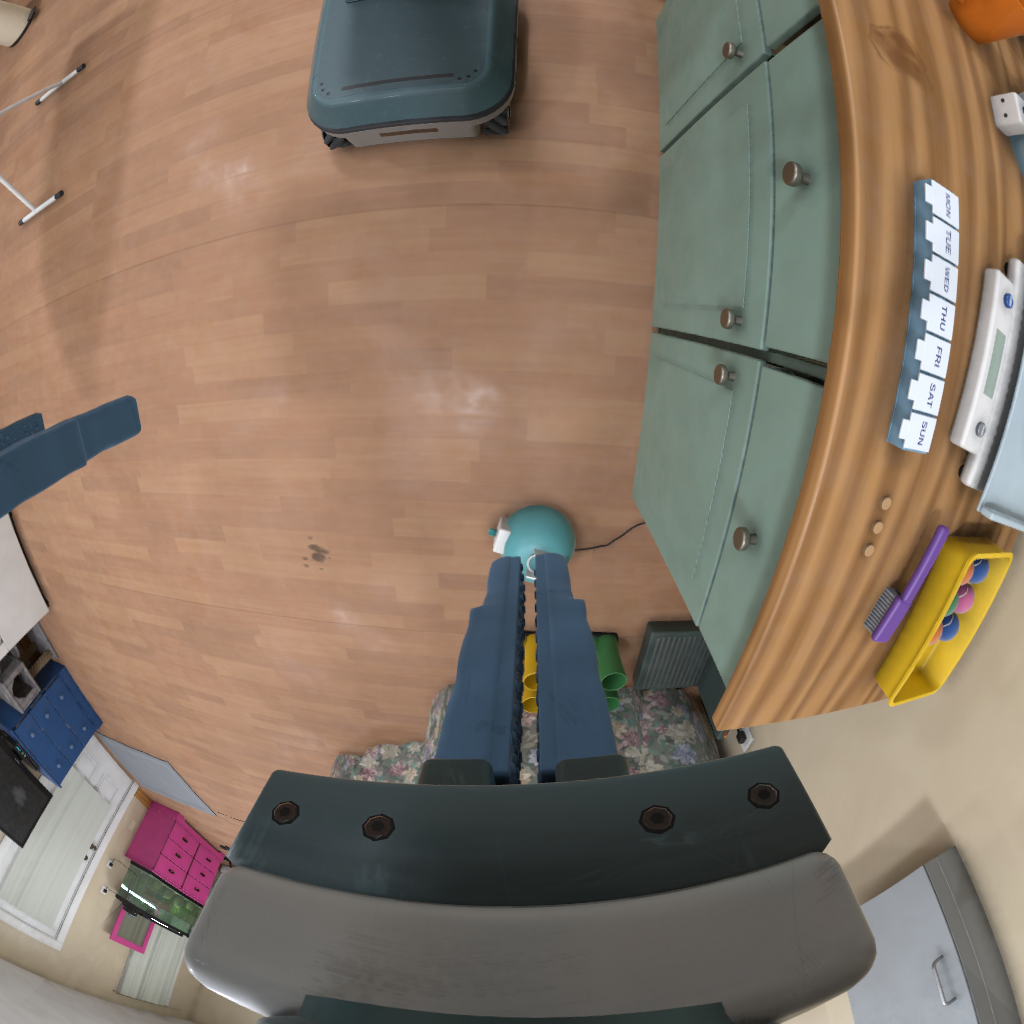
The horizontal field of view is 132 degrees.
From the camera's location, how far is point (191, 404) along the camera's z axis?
1.168 m

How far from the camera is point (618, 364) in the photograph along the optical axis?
3.667 ft

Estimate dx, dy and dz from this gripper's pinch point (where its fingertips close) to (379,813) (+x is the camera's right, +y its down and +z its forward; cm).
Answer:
(-2.5, 1.8, -11.6)

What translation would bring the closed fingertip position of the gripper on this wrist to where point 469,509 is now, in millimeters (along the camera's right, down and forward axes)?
(-132, -31, 1149)

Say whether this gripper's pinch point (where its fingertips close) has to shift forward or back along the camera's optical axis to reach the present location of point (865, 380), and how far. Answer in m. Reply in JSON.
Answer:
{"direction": "forward", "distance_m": 0.155}

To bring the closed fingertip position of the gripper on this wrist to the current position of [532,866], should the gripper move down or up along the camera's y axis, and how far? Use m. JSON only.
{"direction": "down", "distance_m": 0.019}

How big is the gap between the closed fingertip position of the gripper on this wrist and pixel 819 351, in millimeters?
436

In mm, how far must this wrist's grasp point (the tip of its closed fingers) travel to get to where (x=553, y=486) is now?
1121

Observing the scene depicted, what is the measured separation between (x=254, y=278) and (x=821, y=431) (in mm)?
1359

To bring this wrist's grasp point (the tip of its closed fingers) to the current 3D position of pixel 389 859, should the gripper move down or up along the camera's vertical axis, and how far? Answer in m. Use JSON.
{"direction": "down", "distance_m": 0.020}

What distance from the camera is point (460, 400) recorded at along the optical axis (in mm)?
1172

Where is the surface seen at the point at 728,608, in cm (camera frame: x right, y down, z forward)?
(32.1, 14.3, 59.8)

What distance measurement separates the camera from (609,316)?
1.062 metres

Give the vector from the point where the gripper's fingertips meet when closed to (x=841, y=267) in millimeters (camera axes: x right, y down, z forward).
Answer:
(305, -255, 129)

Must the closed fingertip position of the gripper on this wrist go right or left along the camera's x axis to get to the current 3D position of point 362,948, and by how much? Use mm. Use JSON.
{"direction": "left", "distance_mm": 23}

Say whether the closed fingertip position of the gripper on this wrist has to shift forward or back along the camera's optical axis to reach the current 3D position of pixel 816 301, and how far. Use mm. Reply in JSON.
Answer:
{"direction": "forward", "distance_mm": 205}

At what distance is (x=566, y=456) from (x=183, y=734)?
2.880 metres

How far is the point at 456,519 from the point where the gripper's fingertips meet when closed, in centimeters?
117.7

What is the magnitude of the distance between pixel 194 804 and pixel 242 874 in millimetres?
4606

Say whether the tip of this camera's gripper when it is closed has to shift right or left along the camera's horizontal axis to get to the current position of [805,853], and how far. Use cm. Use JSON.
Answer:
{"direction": "right", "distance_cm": 2.9}
